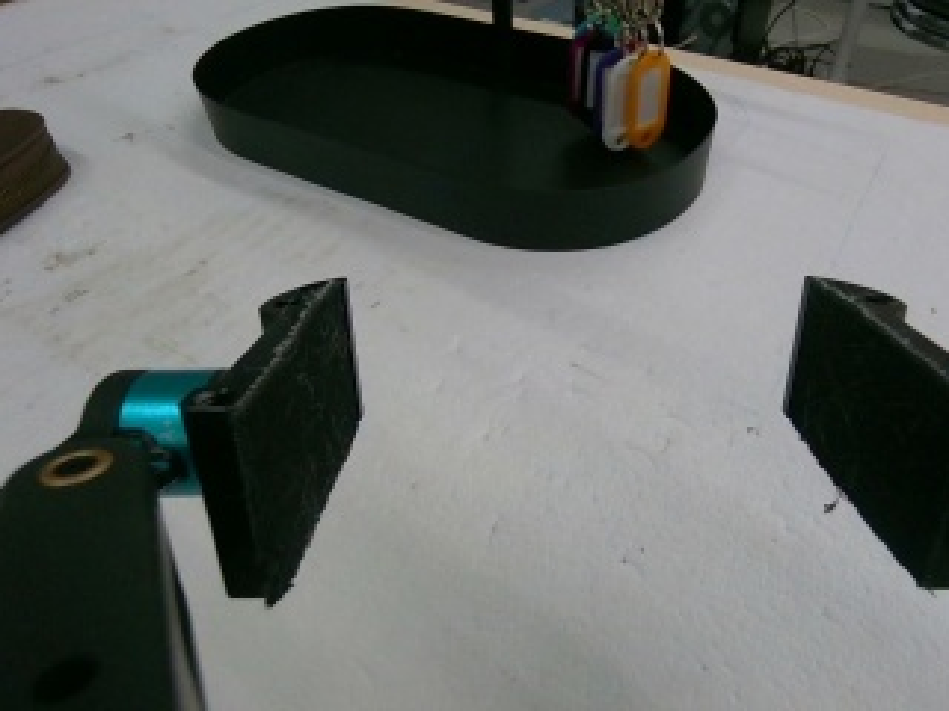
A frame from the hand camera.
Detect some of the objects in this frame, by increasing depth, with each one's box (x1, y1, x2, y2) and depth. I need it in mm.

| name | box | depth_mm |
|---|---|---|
| plastic key tag | [626, 50, 670, 148] | 285 |
| plastic key tag | [581, 30, 614, 113] | 292 |
| plastic key tag | [569, 24, 593, 107] | 297 |
| plastic key tag | [599, 56, 638, 151] | 301 |
| black oval tray | [193, 6, 718, 249] | 360 |

